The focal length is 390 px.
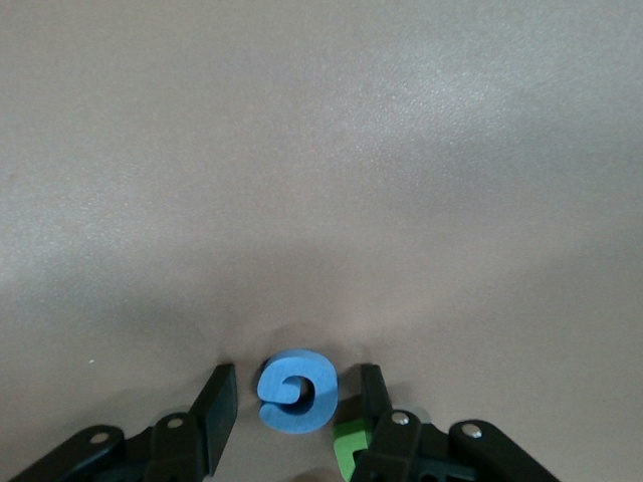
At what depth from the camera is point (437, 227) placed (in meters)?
0.153

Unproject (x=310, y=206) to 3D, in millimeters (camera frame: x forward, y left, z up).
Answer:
(150, 5, 14)

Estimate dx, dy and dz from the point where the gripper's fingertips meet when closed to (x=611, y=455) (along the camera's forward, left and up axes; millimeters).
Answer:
(2, -135, -32)

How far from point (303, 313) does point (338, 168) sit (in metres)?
0.058

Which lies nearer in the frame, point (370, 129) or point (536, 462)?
point (536, 462)

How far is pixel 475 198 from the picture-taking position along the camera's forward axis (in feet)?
0.498

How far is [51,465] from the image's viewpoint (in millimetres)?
95

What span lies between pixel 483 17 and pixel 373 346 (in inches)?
5.26

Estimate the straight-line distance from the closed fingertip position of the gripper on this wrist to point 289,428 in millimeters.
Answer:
18

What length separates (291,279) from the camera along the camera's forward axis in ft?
0.500

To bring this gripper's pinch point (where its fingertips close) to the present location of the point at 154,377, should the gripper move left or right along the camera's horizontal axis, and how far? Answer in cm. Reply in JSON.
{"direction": "left", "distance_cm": 5.7}

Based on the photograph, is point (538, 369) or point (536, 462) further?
point (538, 369)

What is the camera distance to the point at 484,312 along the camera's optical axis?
15.7 cm

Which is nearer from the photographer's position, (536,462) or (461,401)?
(536,462)

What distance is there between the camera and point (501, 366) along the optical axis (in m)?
0.160

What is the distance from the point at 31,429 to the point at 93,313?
0.055 m

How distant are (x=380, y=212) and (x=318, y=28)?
72 millimetres

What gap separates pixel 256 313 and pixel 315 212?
4.6 centimetres

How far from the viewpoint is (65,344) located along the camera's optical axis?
0.152 metres

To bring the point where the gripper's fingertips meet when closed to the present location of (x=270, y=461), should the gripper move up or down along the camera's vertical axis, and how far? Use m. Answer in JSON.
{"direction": "down", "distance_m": 0.031}

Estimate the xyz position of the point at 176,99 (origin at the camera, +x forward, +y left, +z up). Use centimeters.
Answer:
(14.3, 5.5, 5.3)

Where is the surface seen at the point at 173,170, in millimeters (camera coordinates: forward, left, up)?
(146, 57, 27)

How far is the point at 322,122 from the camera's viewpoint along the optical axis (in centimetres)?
14.7

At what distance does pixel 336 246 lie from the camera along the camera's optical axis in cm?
15.2

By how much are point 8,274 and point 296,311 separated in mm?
112
